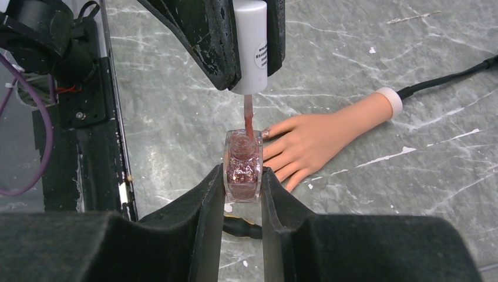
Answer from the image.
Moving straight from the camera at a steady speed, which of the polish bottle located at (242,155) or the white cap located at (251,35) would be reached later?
the polish bottle
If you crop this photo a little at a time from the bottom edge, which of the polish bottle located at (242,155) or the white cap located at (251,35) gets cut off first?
the polish bottle
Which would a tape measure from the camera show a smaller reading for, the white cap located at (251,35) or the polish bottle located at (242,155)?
the white cap
